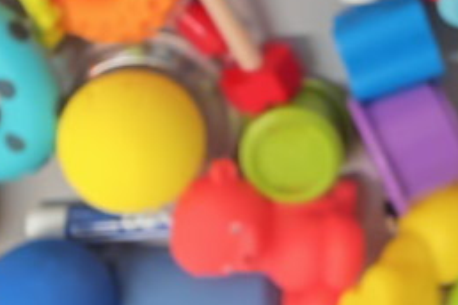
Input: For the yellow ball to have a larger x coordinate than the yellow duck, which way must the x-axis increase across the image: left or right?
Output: Left
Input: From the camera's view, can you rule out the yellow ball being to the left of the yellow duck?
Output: No
